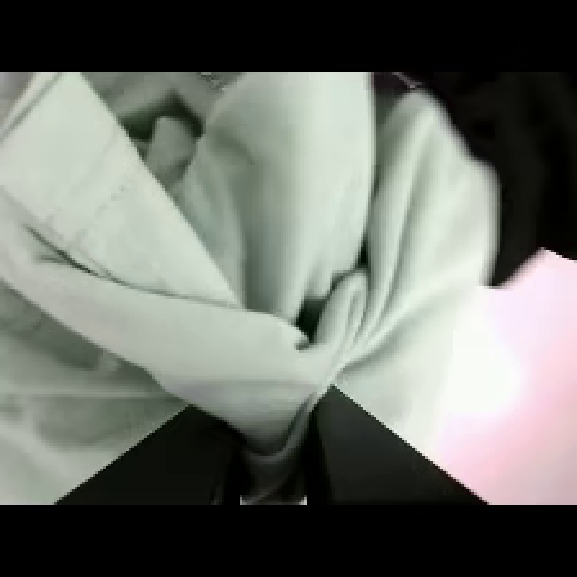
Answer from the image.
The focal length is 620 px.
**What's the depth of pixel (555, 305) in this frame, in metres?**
It's about 0.30 m away.

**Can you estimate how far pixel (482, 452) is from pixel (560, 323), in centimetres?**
Straight line: 7 cm.

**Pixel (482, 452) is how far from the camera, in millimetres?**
That's 308 mm.

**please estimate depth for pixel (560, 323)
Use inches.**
I'd say 12 in.

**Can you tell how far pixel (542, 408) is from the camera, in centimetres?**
Approximately 31 cm.

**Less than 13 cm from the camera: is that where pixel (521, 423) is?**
no

